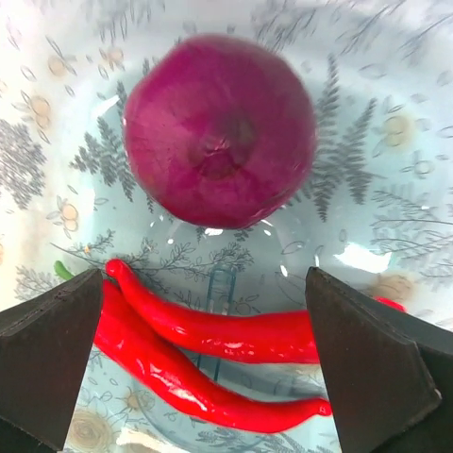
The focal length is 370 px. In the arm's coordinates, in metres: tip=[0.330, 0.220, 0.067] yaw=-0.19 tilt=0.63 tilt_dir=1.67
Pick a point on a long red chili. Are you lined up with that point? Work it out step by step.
Long red chili: at (125, 339)
Where the gripper would land if it went straight down: (225, 238)
Offset right in the picture ≈ -0.047 m
Offset up in the picture ≈ -0.048 m
Picture right, in the arm's axes = (cos(yaw), sin(yaw)) = (cos(-0.19), sin(-0.19)) = (0.982, -0.189)
Picture up, in the arm's axes = (-sin(yaw), cos(yaw)) = (0.189, 0.982)
Move = offset right · picture right + offset up · picture up = -0.047 · (0.982, -0.189) + (-0.048) · (0.189, 0.982) = (-0.055, -0.038) m
Goal = tip + move = (0.330, 0.220) + (-0.055, -0.038) = (0.275, 0.182) m
Distance to move = √((-0.055)² + (-0.038)²) = 0.067 m
Lined up (within 0.02 m)? 0.067 ≥ 0.02, so no
